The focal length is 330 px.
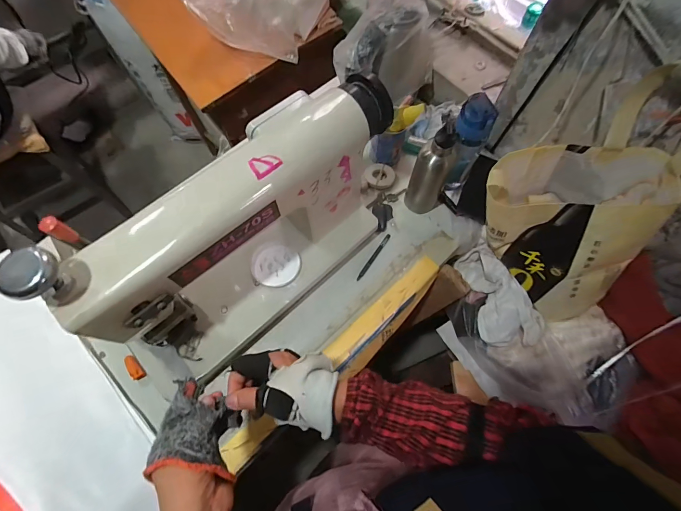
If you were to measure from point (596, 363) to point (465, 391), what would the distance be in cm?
27.3

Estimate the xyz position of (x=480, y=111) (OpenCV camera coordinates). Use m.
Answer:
(0.244, -0.251, 0.582)

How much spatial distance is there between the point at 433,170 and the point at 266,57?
22.05 inches

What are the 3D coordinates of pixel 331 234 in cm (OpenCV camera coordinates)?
(-1.7, -4.1, 66.0)

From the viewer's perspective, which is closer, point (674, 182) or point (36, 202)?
point (674, 182)

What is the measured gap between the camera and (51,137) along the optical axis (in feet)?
5.122

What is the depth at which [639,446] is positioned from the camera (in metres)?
0.604

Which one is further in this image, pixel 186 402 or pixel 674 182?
pixel 674 182

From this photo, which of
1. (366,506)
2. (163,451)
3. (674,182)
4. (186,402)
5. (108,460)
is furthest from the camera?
(108,460)

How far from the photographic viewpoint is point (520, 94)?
0.673 m

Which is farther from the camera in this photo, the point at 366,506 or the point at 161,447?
the point at 161,447

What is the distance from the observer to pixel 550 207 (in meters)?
0.499

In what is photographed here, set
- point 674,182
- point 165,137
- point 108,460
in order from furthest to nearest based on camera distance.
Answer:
1. point 165,137
2. point 108,460
3. point 674,182

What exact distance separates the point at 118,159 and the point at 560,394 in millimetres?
2009

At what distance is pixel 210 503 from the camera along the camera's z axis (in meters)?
0.312

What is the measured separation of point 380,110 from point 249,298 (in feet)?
1.288

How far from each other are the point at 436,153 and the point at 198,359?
0.546 metres

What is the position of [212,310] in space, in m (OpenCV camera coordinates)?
(-0.230, 0.100, 0.607)

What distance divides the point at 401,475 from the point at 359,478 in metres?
0.090

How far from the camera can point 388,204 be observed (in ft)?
2.423

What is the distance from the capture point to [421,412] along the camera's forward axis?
1.148ft

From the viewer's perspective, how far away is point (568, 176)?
0.626 meters

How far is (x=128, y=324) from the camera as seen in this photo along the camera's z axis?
417 mm
